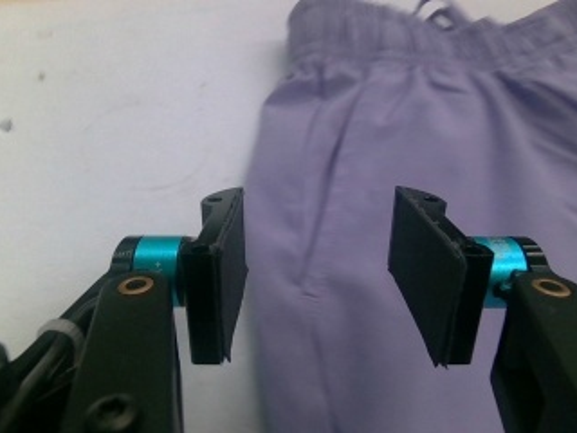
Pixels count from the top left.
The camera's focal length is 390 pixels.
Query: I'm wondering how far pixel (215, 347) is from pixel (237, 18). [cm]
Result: 20.5
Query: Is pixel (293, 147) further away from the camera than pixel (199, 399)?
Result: Yes.
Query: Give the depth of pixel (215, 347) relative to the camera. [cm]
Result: 8.1
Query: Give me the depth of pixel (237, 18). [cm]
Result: 22.8
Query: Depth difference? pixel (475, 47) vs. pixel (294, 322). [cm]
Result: 11.2
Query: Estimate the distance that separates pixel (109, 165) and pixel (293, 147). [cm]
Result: 7.6
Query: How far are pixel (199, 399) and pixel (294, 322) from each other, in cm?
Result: 3.6
